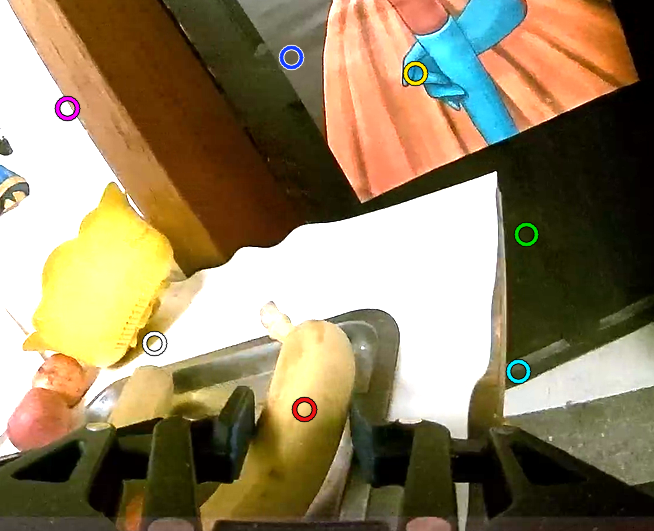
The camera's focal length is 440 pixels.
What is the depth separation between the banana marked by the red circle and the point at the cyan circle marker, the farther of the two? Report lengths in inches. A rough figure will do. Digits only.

31

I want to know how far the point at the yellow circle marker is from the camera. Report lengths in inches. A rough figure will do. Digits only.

26

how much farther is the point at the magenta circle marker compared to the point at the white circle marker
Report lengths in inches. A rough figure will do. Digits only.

3

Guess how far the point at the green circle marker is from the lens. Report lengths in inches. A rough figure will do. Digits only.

30

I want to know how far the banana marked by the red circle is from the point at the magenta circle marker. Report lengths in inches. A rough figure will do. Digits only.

24

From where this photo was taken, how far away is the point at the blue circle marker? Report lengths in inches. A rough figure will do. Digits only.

26

